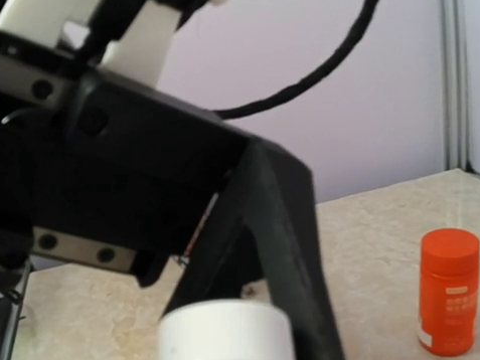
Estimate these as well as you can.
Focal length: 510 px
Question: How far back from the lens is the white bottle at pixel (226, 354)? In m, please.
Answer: 0.089 meters from the camera.

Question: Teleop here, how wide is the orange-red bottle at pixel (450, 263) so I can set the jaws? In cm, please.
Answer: I'd estimate 5.0 centimeters.

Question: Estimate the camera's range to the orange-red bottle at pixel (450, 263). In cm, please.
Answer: 39.7 centimeters or so.

